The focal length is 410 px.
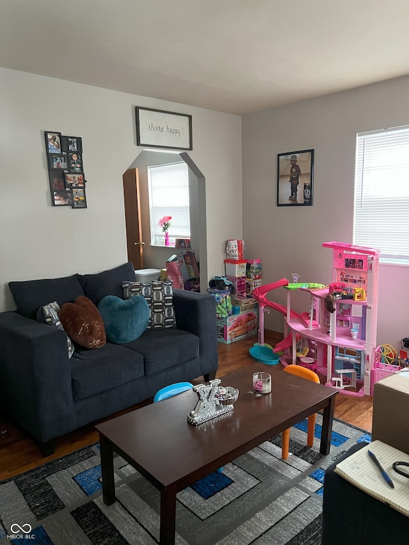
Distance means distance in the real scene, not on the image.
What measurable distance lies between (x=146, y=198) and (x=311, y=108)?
2.79 meters

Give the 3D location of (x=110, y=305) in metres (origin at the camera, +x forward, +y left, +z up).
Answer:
(3.04, 0.71, -0.25)

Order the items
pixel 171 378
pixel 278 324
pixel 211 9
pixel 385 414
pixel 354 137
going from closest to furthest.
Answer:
1. pixel 385 414
2. pixel 211 9
3. pixel 171 378
4. pixel 354 137
5. pixel 278 324

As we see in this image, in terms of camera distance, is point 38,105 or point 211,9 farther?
point 38,105

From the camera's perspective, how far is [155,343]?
9.59 feet

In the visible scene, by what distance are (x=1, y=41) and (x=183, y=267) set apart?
3.00 m

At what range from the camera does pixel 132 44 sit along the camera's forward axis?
7.91 feet

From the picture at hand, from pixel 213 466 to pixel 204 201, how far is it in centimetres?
304

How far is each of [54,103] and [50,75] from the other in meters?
0.19

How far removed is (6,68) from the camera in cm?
281

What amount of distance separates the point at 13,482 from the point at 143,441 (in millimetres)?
931

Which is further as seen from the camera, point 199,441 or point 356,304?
point 356,304

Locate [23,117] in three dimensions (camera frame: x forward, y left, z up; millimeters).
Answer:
(2930, 1309, 1122)

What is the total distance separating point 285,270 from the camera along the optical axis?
428 centimetres

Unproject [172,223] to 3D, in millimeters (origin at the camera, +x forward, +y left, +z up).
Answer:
(5562, 434, 675)

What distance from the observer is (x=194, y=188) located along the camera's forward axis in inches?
199

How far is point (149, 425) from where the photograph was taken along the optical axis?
1.87 metres

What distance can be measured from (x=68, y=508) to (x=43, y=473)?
358 mm

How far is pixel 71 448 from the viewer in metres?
2.45

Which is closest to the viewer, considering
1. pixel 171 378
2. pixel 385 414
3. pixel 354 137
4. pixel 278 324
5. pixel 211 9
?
pixel 385 414

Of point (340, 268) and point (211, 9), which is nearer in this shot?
point (211, 9)

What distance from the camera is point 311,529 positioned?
179 centimetres

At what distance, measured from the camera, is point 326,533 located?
1.41 meters
